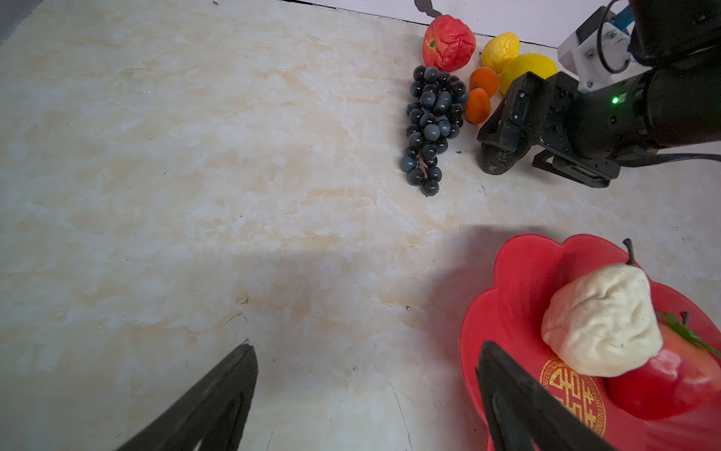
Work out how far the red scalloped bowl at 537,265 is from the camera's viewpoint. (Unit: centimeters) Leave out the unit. 23.5
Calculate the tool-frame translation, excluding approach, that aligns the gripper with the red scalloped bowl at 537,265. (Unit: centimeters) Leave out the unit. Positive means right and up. 16.2, -5.6
